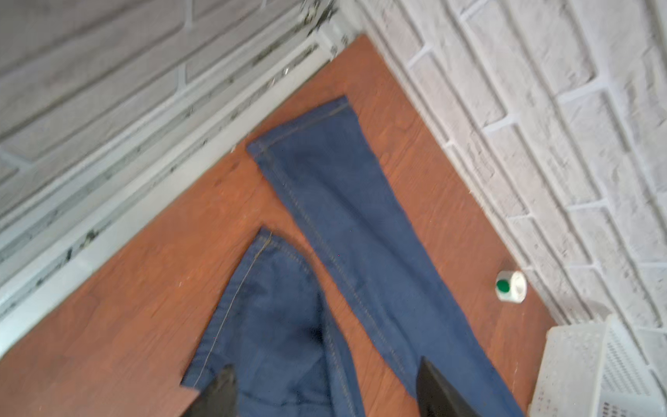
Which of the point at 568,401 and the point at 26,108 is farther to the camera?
the point at 568,401

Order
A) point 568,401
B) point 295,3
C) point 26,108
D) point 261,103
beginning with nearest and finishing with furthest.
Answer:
point 26,108
point 261,103
point 295,3
point 568,401

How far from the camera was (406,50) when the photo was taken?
0.410m

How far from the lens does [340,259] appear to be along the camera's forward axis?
33.6cm

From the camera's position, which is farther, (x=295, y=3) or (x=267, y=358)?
(x=295, y=3)

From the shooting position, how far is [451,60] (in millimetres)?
386

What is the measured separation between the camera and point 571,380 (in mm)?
466

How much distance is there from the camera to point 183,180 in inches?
11.12

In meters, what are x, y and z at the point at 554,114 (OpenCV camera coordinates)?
(0.294, -0.116, 0.359)

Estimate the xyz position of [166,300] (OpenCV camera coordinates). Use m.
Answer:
(-0.160, 0.083, 0.241)

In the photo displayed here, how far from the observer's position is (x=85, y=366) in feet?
0.670

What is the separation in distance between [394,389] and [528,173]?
0.378 meters

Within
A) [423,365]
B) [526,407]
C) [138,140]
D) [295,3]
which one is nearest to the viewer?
[423,365]

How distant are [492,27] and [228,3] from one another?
12.11 inches

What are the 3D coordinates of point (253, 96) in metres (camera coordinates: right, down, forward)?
(-0.106, -0.136, 0.349)

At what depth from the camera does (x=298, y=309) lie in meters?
0.297

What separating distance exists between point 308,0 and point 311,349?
45.8cm

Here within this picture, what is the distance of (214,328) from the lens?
0.830 ft

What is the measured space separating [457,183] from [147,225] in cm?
47.9

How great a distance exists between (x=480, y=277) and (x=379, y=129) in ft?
1.047

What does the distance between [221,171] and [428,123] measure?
0.356 metres

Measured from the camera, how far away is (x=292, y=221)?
321mm

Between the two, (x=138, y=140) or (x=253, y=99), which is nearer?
(x=138, y=140)
